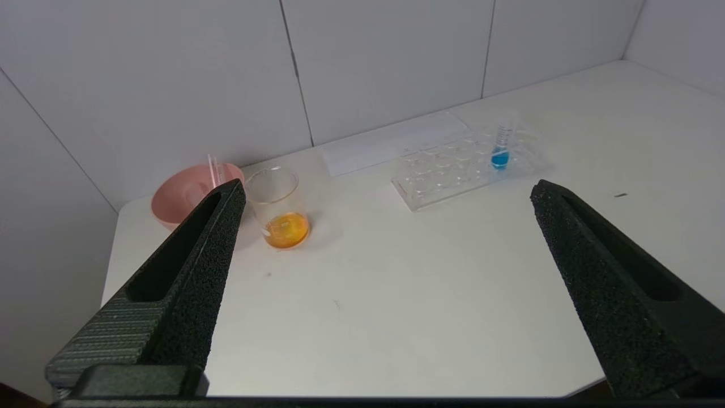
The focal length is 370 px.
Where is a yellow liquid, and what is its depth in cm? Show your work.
Location: (285, 230)
Edges: (265, 239), (308, 223)
Span in the image = sqrt((308 - 265)^2 + (239 - 223)^2) = 46 px
True span ≈ 7.0 cm
Depth = focal length * true span / span in the image = 370 * 7.0 / 46 = 56.3 cm
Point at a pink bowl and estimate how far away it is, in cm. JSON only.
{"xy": [187, 187], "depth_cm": 62.9}
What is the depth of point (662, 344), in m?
0.067
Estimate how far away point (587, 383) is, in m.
0.398
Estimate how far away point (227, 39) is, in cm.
57.8
